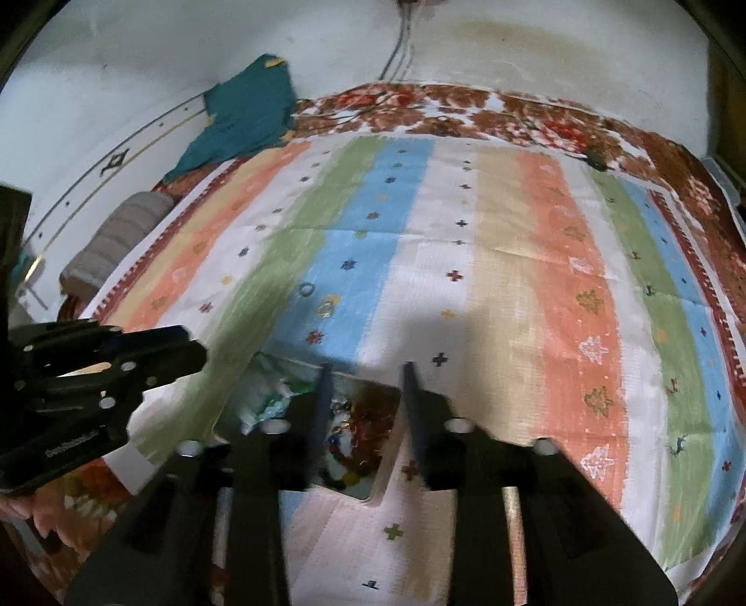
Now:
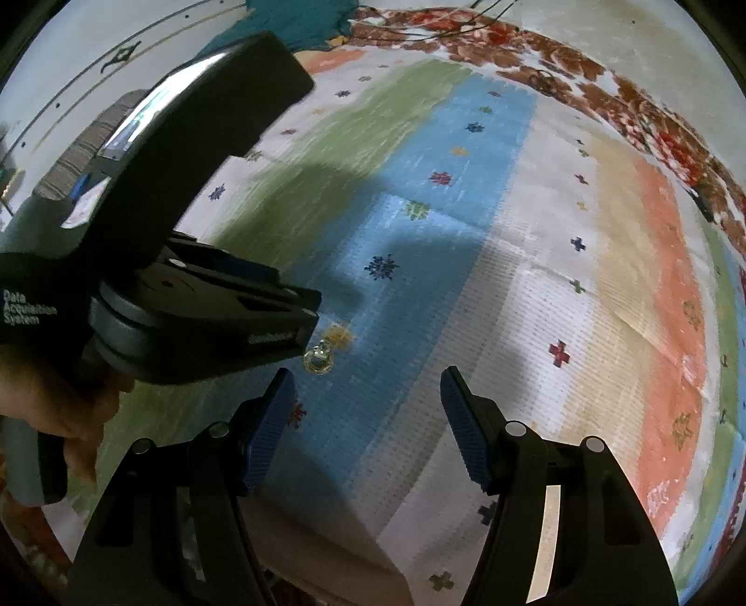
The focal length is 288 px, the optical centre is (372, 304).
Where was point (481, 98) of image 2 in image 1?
[394, 157]
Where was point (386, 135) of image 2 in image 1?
[337, 200]
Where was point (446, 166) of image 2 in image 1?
[375, 208]
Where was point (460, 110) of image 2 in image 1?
[381, 171]
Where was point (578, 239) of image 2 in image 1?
[461, 220]
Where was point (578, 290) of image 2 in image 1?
[461, 244]
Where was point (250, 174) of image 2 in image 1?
[263, 237]
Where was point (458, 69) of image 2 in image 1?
[377, 139]
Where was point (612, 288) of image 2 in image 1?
[489, 237]
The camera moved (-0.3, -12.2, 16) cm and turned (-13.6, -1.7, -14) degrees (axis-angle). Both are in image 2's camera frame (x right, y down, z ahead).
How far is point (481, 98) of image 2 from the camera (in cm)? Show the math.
Same point in image 1: (394, 157)
Lens distortion: too large to triangulate
Depth ≈ 31.4 cm
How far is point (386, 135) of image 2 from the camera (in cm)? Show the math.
Same point in image 1: (337, 200)
Lens distortion: too large to triangulate
Depth ≈ 27.2 cm
